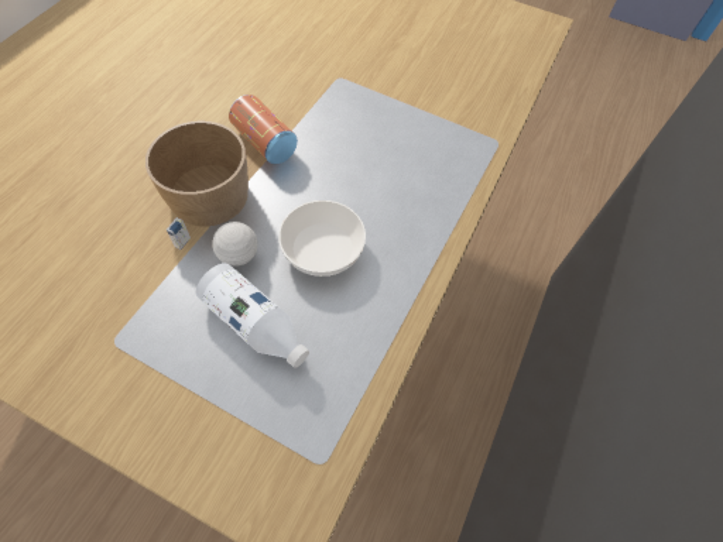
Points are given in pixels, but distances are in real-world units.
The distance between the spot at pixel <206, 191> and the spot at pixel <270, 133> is 171 mm.
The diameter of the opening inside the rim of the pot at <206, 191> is 140 mm.
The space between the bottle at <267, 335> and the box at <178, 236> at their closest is 100 mm.
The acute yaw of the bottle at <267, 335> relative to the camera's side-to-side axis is 41°.
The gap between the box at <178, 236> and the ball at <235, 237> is 53 mm.
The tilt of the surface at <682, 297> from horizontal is 90°.
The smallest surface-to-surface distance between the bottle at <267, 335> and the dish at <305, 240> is 64 mm.
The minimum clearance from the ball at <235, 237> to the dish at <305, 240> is 32 mm.
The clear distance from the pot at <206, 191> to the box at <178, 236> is 15 mm.
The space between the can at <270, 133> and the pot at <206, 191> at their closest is 39 mm.
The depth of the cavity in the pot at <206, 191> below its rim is 89 mm.
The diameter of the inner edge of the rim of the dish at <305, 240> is 128 mm.
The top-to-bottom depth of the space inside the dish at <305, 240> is 37 mm.
